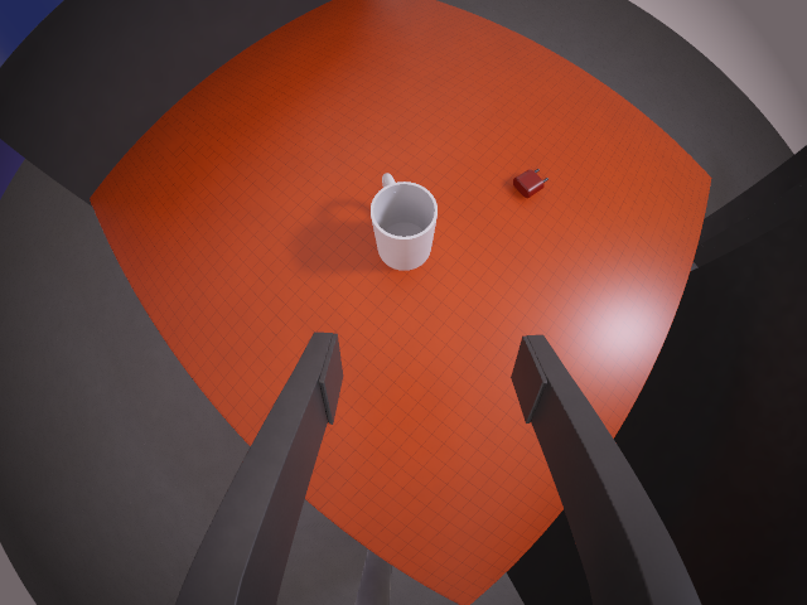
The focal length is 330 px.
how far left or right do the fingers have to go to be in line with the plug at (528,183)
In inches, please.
I'd say 6in right.
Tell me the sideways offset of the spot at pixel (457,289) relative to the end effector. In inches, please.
It comes to 2in right.
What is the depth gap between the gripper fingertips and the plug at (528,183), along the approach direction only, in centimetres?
Something like 35cm.
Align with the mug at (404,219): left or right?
It's left for the mug at (404,219).
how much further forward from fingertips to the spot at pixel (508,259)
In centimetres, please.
Roughly 29cm.
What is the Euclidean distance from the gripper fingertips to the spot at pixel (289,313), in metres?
I estimate 0.31m.
